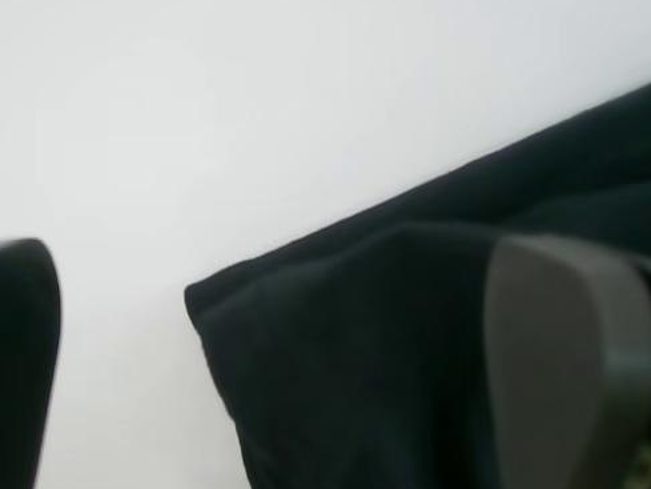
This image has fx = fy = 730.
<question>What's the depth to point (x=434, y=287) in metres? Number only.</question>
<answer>0.175</answer>
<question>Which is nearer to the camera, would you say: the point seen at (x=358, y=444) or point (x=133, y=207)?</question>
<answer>point seen at (x=358, y=444)</answer>
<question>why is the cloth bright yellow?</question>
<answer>it isn't, it's very dark, almost black</answer>
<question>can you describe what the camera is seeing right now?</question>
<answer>a piece of very dark fabric, close to black, lies on a plain white surface with one corner pointing left. a blurry grey gripper-like part sticks in from the right, and another dark rounded shape shows at the left edge.</answer>
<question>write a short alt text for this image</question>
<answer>dark cloth on a plain white surface, with blurry gripper parts at the edges.</answer>
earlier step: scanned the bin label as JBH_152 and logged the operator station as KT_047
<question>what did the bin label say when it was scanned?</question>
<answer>the bin label was scanned as JBH_152.</answer>
